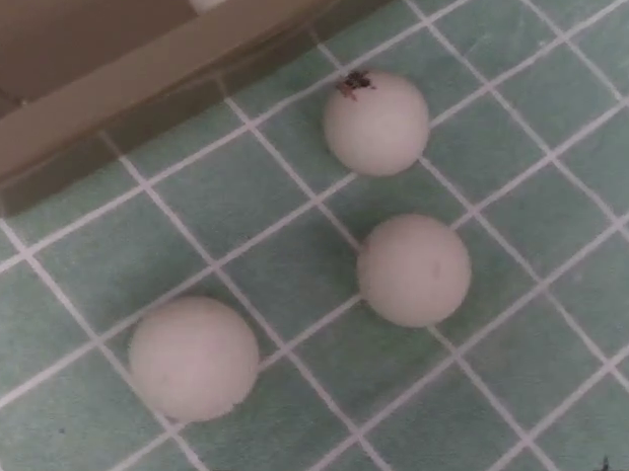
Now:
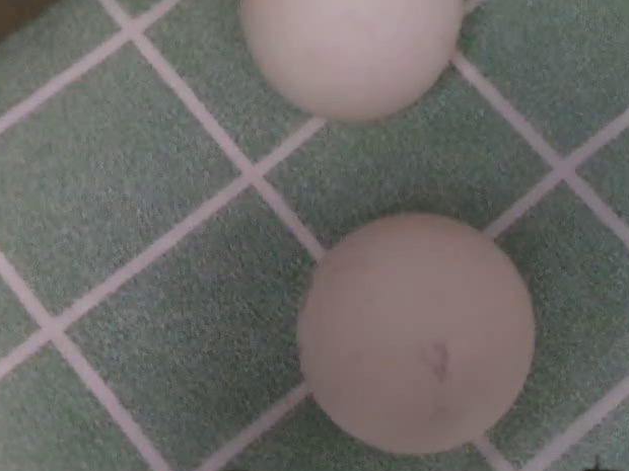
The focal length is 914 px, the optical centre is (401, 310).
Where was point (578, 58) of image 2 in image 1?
[478, 159]
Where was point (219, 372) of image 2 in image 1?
[303, 294]
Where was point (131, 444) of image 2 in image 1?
[259, 325]
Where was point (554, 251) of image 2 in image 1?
[468, 250]
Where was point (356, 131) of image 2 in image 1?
[368, 183]
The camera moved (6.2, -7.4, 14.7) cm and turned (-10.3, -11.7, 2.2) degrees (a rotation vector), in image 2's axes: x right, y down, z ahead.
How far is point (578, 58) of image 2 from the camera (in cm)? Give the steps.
In image 1: (478, 159)
Lens distortion: small
Corrected for the turn = (478, 159) rotated by (10.3, 11.7, -2.2) degrees = (671, -34)
Parallax in x = 671 - 578 = 93 px
Pixels from centre = 671 - 401 = 270 px
Depth = (focal length * move right - pixels from centre * move ahead) / parallax = (914 * 6.2 - 270 * 14.7) / 93 = (5666.8 - 3969) / 93 = 1697.8 / 93 = 18.3 cm
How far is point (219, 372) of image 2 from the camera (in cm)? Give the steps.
In image 1: (303, 294)
Lens distortion: small
Corrected for the turn = (303, 294) rotated by (10.3, 11.7, -2.2) degrees = (487, 127)
Parallax in x = 487 - 219 = 268 px
Pixels from centre = 487 - 401 = 86 px
Depth = (focal length * move right - pixels from centre * move ahead) / parallax = (914 * 6.2 - 86 * 14.7) / 268 = (5666.8 - 1264.2) / 268 = 4402.6 / 268 = 16.4 cm
